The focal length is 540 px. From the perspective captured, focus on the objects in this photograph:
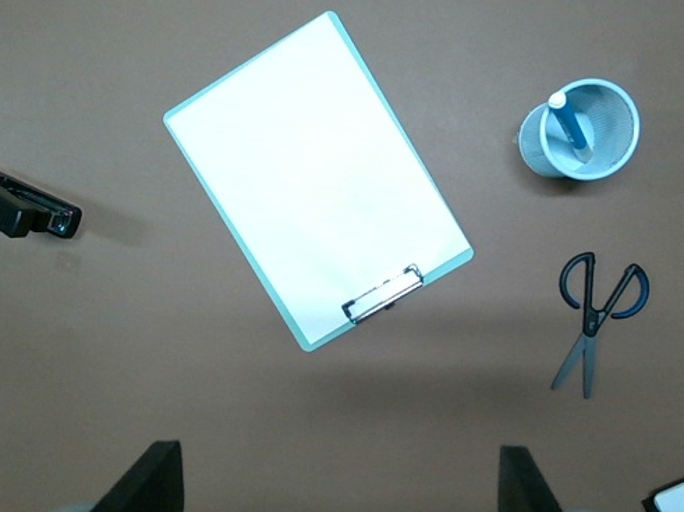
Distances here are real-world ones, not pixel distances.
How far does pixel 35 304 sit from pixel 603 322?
2.127 feet

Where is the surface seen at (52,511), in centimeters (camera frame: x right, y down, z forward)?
(-34.9, 30.9, 66.8)

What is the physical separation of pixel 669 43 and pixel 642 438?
1.423 ft

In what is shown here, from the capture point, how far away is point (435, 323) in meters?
0.597

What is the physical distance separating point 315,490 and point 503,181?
41.5cm

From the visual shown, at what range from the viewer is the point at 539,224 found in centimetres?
57.5

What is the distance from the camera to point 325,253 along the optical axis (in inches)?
23.74

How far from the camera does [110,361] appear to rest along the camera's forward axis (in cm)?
64.4

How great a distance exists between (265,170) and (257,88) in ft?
0.292

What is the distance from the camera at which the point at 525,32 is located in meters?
0.559

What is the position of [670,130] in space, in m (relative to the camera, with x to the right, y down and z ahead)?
(0.351, -0.135, 0.550)

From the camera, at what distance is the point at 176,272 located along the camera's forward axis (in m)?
0.626

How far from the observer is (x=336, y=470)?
62.5cm

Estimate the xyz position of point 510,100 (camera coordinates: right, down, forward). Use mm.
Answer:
(181, -166, 567)

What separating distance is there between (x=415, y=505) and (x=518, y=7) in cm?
56.7

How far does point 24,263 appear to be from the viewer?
64.5cm

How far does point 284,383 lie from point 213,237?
7.27 inches

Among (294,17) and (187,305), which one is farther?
(187,305)

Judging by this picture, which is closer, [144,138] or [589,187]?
[589,187]

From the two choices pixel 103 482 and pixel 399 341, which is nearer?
pixel 399 341

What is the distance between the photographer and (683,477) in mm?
578
